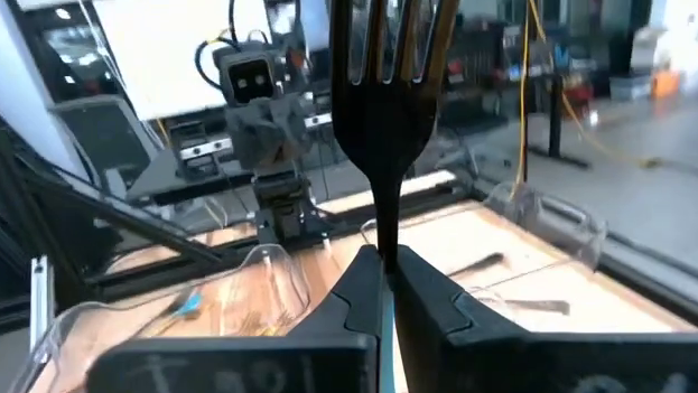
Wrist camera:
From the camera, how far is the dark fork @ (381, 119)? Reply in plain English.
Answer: About 0.10 metres.
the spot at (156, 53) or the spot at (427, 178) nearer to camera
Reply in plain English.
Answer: The spot at (427, 178) is nearer the lens.
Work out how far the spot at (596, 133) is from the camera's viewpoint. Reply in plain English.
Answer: About 3.57 metres from the camera.
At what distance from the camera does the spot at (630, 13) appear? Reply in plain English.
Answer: The spot at (630, 13) sits about 4.02 metres away.
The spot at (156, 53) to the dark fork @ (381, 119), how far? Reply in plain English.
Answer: roughly 3.29 metres
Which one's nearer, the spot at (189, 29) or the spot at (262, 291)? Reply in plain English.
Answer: The spot at (262, 291) is closer to the camera.
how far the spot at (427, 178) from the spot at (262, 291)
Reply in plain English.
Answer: Approximately 0.47 metres.
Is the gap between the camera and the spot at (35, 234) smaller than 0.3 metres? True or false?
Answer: false
